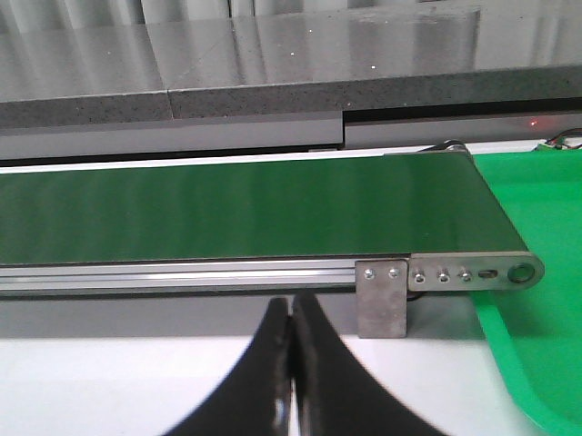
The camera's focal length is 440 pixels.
As for the point at (283, 134) and the point at (393, 243), the farther away is the point at (283, 134).
The camera sees the point at (469, 354) at a depth of 297 millimeters.
Looking through the camera, the point at (152, 217) is about 353 millimeters away.
The camera is separated from the point at (41, 327) by 367 millimeters.
Measured from the camera, the point at (247, 288) is 320 millimeters away.
